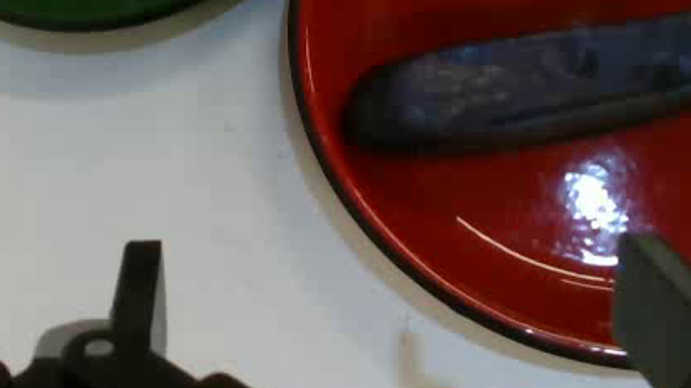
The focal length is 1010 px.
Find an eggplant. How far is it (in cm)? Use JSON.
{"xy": [574, 82], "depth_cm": 36.0}
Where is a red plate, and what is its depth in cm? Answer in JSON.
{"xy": [507, 234], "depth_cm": 38.2}
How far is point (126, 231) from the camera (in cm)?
41.5
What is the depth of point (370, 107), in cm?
37.4
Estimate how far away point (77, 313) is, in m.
0.41
